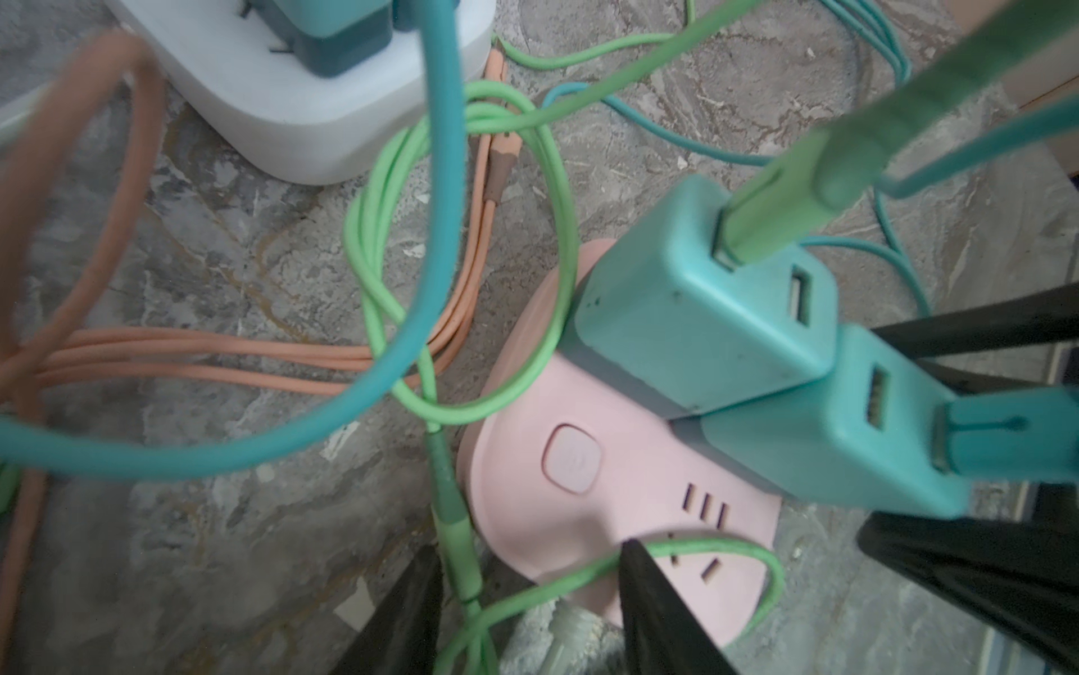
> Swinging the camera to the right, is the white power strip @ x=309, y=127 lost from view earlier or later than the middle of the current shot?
earlier
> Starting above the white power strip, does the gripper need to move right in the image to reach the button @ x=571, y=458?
yes
